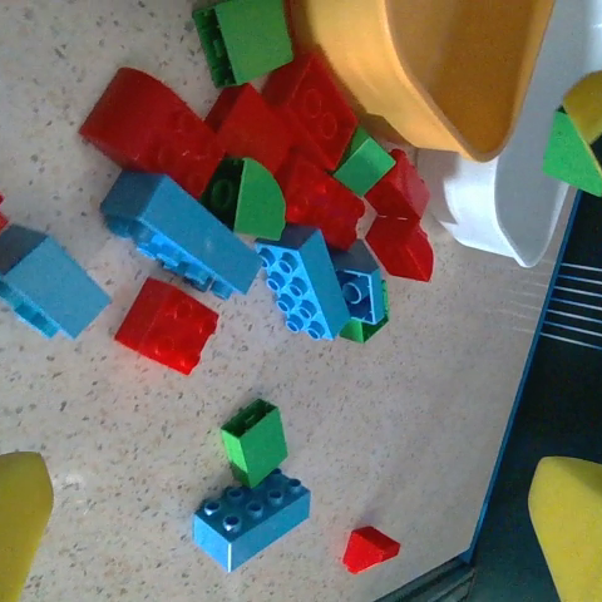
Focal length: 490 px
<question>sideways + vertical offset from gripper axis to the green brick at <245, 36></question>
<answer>2.0 centimeters left; 7.9 centimeters up</answer>
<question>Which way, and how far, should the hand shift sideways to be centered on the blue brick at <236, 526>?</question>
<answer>2.7 centimeters left</answer>
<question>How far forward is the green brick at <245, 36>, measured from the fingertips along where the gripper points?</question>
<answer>16.7 centimeters</answer>
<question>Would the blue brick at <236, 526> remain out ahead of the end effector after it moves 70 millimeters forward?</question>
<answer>yep</answer>
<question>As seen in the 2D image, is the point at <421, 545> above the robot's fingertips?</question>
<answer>nope</answer>
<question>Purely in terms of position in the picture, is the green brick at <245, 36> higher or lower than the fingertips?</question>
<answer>higher</answer>
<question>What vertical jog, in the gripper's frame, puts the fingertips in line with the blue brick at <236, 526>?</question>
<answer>14.6 centimeters down</answer>
